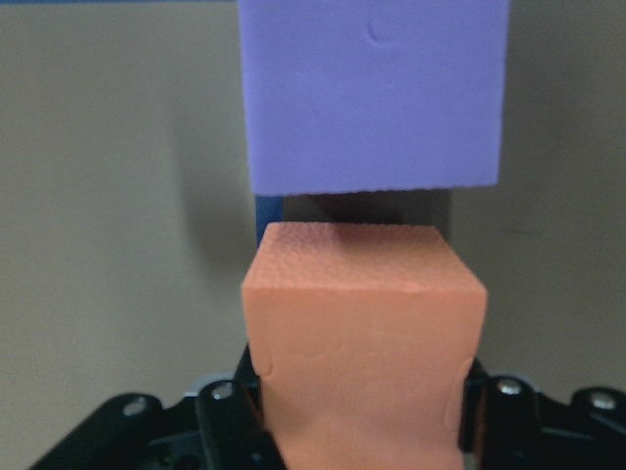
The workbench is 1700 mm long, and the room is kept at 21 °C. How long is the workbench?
The workbench is 1700 mm long.
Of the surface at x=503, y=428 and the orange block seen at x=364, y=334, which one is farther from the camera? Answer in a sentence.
Of the two, the orange block seen at x=364, y=334 and the surface at x=503, y=428, the farther is the orange block seen at x=364, y=334.
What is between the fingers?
An orange block is between the two black gripper fingers.
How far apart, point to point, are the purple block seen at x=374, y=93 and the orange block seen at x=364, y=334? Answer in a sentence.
The direct distance between the purple block seen at x=374, y=93 and the orange block seen at x=364, y=334 works out to 6 cm.
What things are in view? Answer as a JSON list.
["orange block", "purple block", "black gripper fingers", "grey surface"]
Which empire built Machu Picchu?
The Inca Empire
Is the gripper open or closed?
The gripper is closed on a block, with its fingers held apart by it.
